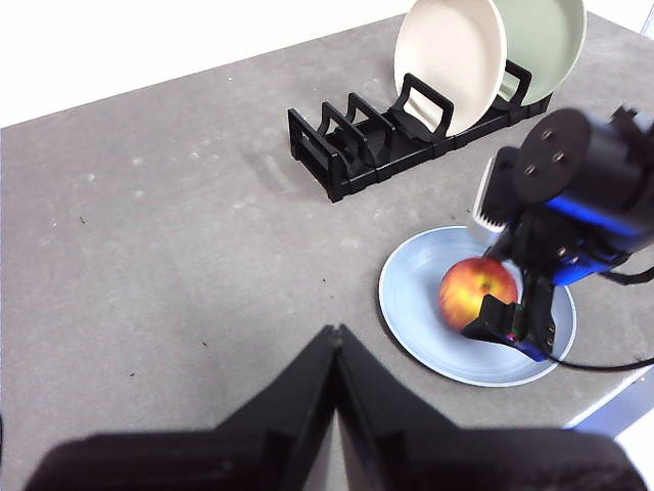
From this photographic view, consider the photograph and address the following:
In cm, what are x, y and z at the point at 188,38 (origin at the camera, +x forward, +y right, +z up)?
(79.2, -24.8, 35.3)

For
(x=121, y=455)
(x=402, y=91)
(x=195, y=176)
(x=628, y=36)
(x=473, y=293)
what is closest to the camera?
(x=121, y=455)

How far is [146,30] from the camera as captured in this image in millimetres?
749

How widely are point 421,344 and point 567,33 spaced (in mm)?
474

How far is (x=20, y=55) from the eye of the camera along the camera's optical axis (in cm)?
68.3

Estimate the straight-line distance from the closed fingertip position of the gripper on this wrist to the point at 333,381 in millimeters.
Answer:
13

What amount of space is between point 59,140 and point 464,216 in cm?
60.7

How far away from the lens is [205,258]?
0.552 meters

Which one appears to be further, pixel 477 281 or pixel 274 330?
pixel 274 330

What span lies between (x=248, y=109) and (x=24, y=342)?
0.460 meters

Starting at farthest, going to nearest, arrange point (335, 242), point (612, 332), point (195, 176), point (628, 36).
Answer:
point (628, 36)
point (195, 176)
point (335, 242)
point (612, 332)

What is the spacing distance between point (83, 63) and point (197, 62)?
0.184 metres

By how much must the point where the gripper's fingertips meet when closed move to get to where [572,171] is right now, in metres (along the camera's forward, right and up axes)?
(0.165, 0.146, 0.076)

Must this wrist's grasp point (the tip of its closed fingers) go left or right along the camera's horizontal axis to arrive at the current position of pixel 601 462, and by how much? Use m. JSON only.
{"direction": "right", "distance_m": 0.029}

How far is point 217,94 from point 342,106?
0.216 meters

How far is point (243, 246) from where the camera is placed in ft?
1.853

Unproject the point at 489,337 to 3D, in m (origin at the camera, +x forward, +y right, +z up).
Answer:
(0.399, 0.133, -0.078)

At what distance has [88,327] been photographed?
0.491 m

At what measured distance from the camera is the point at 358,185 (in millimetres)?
618

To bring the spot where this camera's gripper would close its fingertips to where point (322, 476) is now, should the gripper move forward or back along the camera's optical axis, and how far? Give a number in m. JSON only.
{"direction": "back", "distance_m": 0.024}

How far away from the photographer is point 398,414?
82mm

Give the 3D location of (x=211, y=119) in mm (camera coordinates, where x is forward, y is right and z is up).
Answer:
(740, -197, 202)

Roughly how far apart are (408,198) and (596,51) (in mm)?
526

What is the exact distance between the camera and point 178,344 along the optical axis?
477mm

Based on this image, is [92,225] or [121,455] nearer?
[121,455]

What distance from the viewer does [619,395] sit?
1.430 feet

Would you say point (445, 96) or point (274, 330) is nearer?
point (274, 330)
